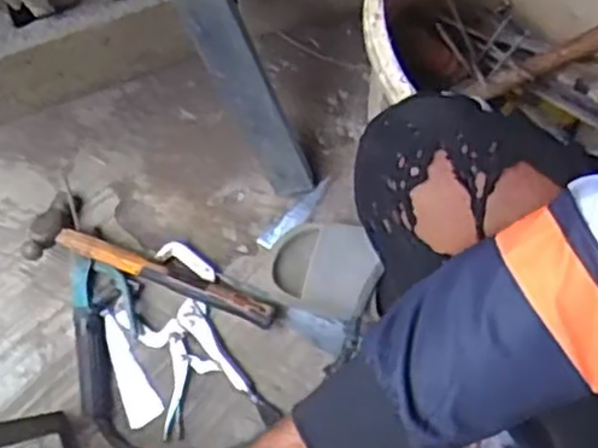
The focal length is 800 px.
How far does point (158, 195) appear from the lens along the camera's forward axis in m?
1.042

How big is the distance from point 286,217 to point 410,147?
1.964ft

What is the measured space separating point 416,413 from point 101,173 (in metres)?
0.739

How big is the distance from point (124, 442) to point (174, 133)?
1.309 ft

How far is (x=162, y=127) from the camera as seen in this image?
105.8cm

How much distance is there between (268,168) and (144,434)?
0.368m

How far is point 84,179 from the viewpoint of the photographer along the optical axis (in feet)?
3.441

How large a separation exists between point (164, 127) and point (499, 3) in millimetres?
454

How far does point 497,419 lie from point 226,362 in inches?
24.55

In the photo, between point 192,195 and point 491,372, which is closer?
point 491,372

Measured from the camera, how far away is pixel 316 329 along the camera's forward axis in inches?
39.72

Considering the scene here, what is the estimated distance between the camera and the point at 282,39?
3.513ft

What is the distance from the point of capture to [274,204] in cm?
104.8

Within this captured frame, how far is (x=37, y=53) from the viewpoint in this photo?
89.1cm

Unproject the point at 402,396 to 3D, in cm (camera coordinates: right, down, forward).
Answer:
(5.0, 8.4, 39.3)

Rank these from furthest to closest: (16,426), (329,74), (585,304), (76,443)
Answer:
(329,74)
(76,443)
(16,426)
(585,304)

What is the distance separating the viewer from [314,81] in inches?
43.27

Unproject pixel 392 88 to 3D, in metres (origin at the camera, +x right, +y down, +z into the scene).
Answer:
(0.083, -0.120, 0.709)

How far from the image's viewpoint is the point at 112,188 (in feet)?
3.400

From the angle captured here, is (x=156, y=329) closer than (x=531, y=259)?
No

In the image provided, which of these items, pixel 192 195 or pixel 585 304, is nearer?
pixel 585 304

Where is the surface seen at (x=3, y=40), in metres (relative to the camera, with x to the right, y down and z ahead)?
(-0.326, -0.202, 0.864)

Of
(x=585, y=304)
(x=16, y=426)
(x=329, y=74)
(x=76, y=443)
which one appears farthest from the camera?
(x=329, y=74)
